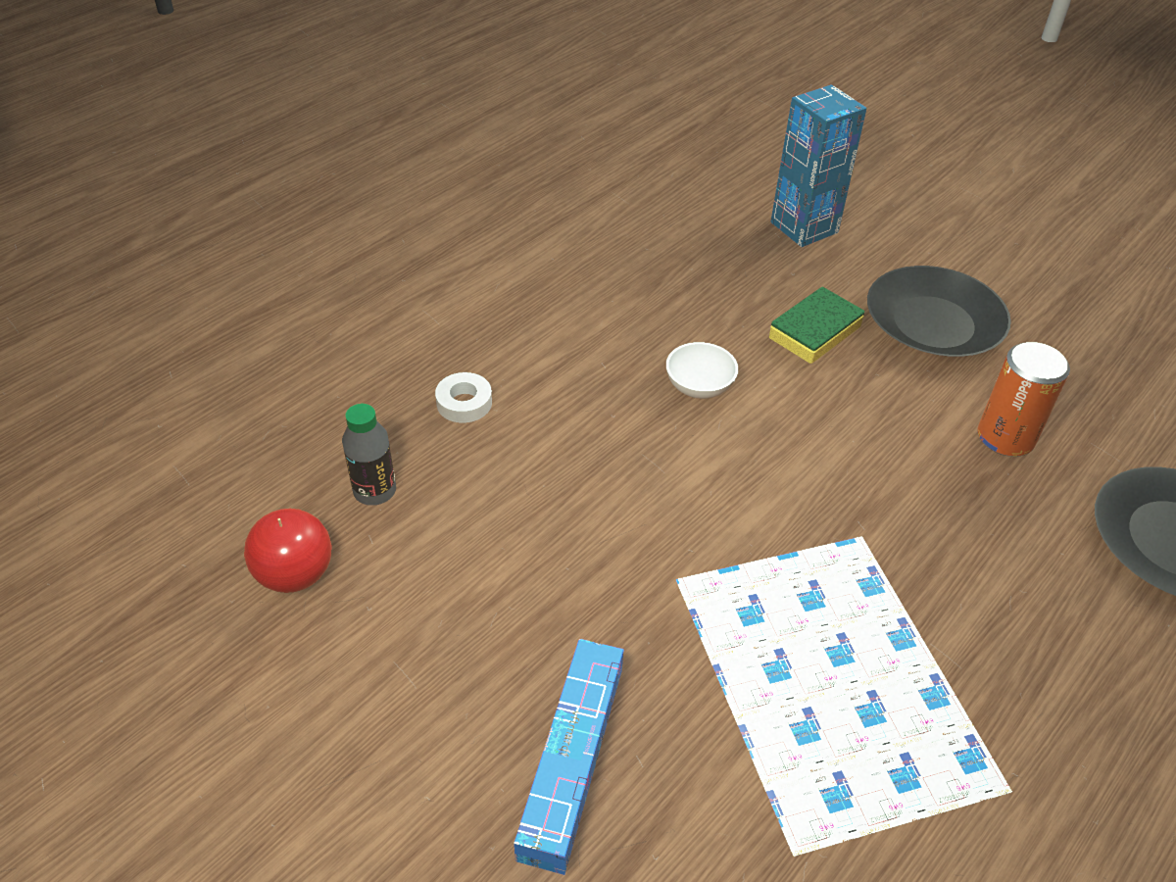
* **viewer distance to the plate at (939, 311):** 140 cm
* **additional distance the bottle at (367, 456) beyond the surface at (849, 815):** 17 cm
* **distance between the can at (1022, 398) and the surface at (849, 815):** 50 cm
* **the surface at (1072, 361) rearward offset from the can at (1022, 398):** 18 cm
